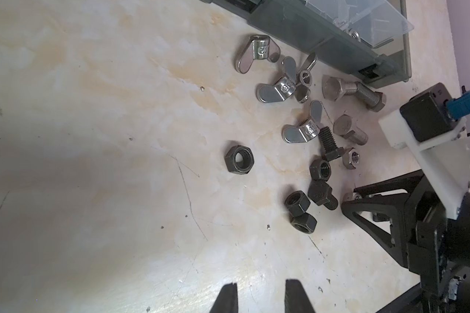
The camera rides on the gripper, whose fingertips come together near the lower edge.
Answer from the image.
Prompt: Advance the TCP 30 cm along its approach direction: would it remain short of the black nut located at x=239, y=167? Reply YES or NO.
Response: NO

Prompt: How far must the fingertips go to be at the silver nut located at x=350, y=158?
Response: 22.5 cm

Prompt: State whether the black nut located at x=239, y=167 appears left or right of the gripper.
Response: Left

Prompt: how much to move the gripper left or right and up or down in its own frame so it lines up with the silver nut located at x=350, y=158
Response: 10.8 cm to the right; 4.0 cm down

